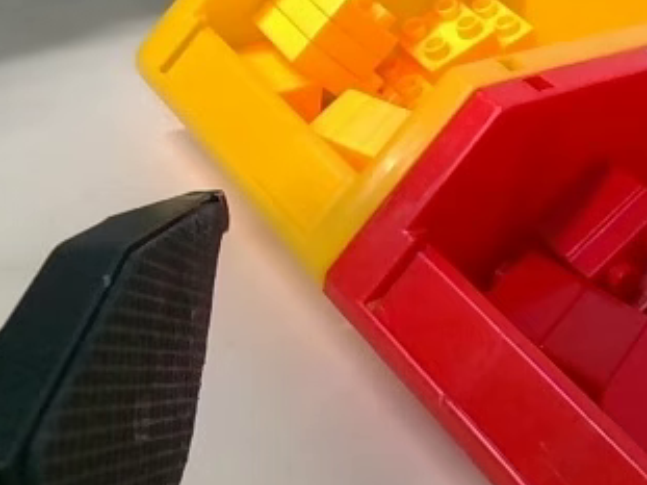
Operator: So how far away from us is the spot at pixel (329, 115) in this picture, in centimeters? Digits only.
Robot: 25.4
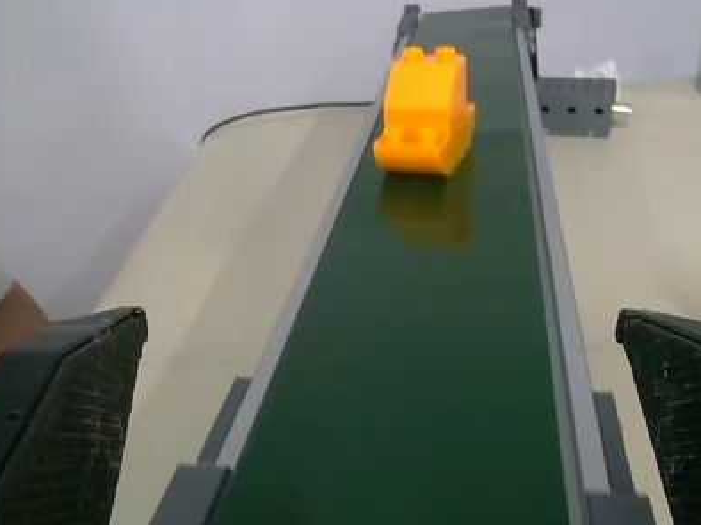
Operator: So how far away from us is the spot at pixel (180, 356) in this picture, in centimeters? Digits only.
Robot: 34.8
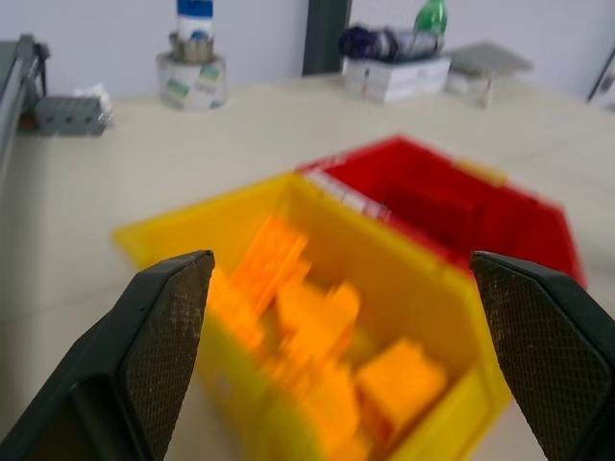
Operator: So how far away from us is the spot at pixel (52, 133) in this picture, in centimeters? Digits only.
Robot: 42.7
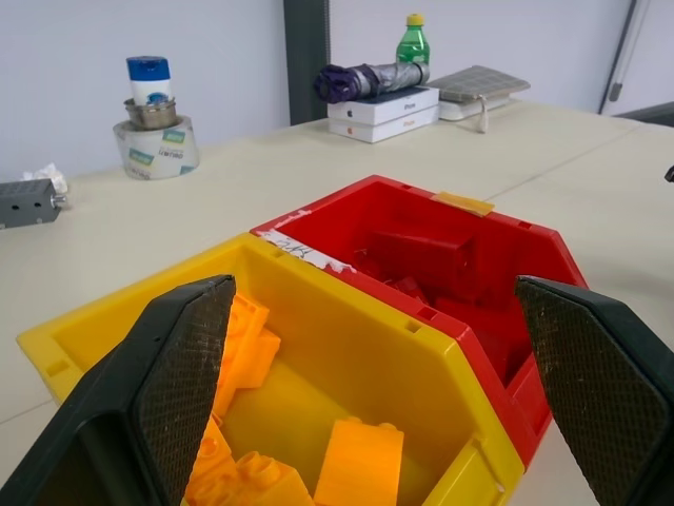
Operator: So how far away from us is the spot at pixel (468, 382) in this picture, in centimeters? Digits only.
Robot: 16.5
